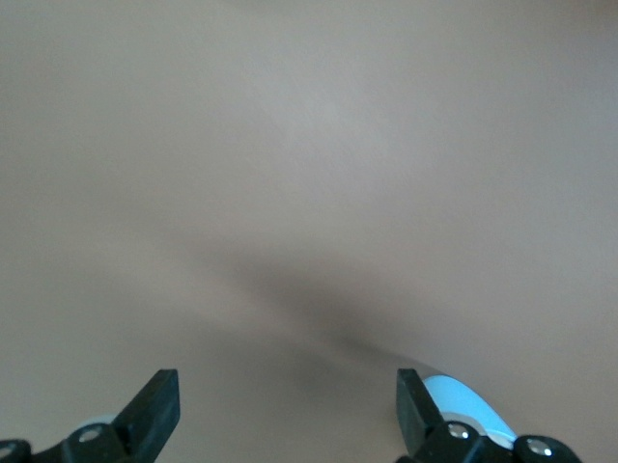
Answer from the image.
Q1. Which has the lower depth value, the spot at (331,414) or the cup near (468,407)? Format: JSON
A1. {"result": "cup near (468,407)"}

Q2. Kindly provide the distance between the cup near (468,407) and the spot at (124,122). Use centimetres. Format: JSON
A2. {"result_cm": 39.9}

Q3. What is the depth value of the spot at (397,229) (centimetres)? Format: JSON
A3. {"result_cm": 34.3}

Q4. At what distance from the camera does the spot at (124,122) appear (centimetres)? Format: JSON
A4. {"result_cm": 34.7}

